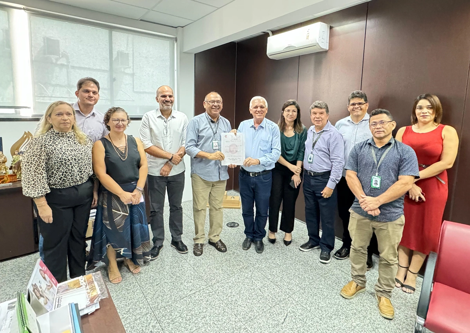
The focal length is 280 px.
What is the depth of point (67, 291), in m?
1.31
